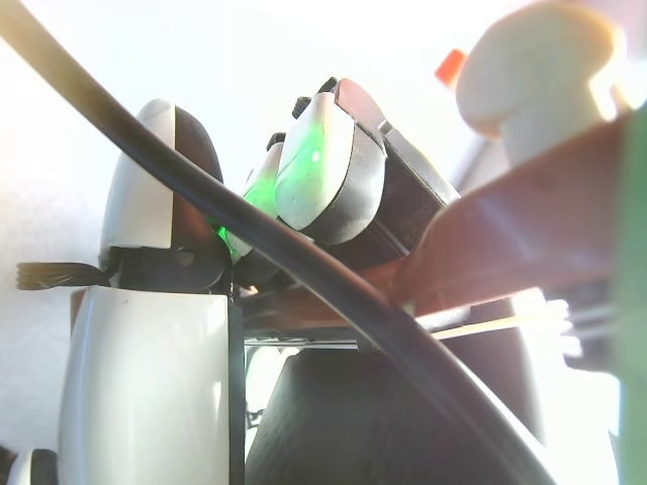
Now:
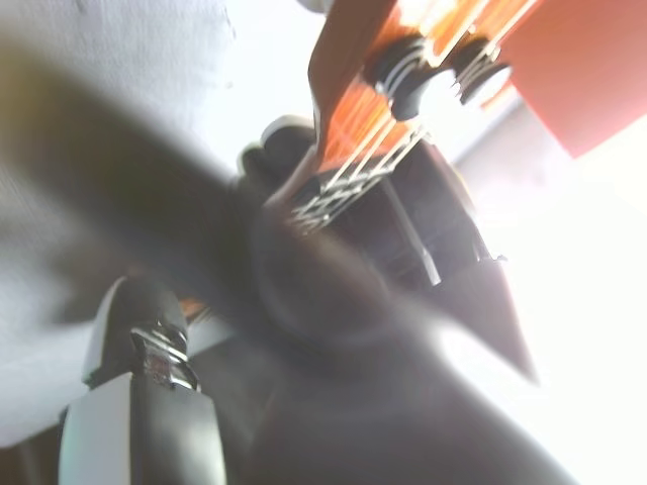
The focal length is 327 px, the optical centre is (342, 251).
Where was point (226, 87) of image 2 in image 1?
[171, 32]
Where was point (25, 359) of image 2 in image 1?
[47, 332]
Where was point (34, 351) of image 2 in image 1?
[53, 322]
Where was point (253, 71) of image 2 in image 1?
[191, 19]
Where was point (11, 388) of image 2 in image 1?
[38, 372]
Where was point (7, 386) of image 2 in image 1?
[34, 368]
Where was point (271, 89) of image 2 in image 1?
[213, 40]
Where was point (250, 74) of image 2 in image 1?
[189, 22]
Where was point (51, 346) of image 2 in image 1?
[68, 320]
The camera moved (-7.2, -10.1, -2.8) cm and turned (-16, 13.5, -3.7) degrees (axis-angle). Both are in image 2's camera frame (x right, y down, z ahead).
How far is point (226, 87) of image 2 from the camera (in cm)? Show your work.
Same point in image 1: (171, 32)
Lens distortion: small
Corrected for the turn = (171, 32) rotated by (16, -13.5, 3.7) degrees = (-2, -235)
Disparity in y = -235 - 87 = -322 px
Pixels from centre = -235 - 251 = -486 px
Depth = (focal length * move down - pixels from centre * move ahead) / disparity = (327 * (-10.1) - (-486) * (-2.8)) / (-322) = (-3302.7 - 1360.8) / (-322) = -4663.5 / (-322) = 14.5 cm
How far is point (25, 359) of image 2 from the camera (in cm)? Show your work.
Same point in image 1: (47, 332)
Lens distortion: too large to triangulate
Estimated depth: about 24.4 cm
